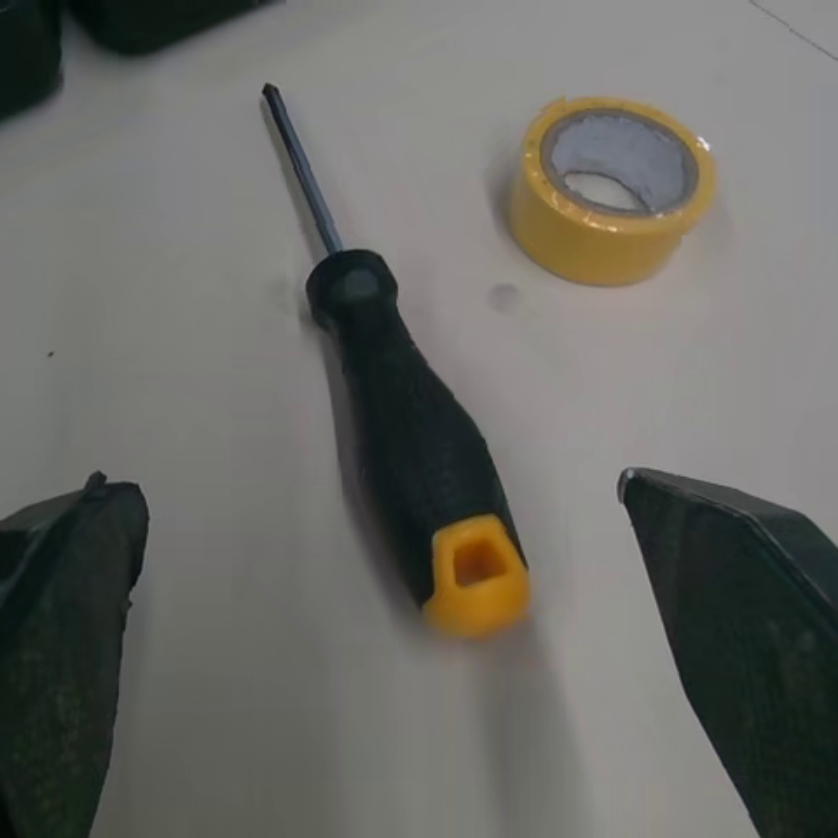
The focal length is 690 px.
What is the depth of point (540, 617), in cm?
13.1
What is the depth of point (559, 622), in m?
0.130
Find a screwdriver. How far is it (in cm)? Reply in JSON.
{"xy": [425, 467], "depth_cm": 12.2}
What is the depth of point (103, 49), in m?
0.204
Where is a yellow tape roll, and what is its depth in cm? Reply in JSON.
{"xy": [592, 243], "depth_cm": 16.0}
